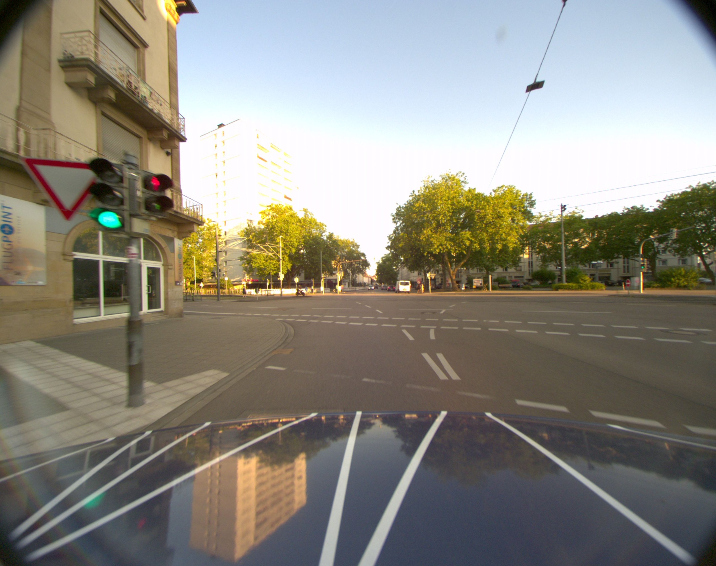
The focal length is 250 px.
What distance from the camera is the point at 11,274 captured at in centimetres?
630

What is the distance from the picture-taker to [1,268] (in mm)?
6148

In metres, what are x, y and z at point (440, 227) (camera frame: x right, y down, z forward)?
(13.61, -9.71, 42.23)

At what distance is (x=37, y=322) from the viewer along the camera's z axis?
6.79 metres

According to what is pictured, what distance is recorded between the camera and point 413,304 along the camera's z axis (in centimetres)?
1748

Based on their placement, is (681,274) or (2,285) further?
(681,274)

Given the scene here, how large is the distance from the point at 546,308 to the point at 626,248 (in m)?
66.8

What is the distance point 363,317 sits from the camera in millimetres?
12274

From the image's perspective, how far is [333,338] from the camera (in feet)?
26.5

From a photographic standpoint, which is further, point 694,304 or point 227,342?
point 694,304

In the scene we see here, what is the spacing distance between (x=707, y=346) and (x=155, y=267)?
17.7 m

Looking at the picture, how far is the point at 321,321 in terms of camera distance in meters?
11.5

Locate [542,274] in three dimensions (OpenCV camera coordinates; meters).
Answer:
(34.80, -2.09, 47.90)

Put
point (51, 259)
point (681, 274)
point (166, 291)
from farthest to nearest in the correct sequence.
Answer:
point (681, 274) → point (166, 291) → point (51, 259)

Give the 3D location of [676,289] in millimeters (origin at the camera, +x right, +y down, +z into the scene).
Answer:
(36437, 433, 28848)

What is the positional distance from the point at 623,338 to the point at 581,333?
0.88 metres

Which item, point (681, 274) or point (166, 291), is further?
point (681, 274)

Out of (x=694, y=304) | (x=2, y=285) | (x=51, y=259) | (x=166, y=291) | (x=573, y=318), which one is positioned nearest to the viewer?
(x=2, y=285)

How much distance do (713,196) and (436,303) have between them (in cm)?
6067

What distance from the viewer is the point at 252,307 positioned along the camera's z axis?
64.6 feet

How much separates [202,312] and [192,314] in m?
1.38

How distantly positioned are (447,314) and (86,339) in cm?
1336

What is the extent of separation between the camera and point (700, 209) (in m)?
43.5
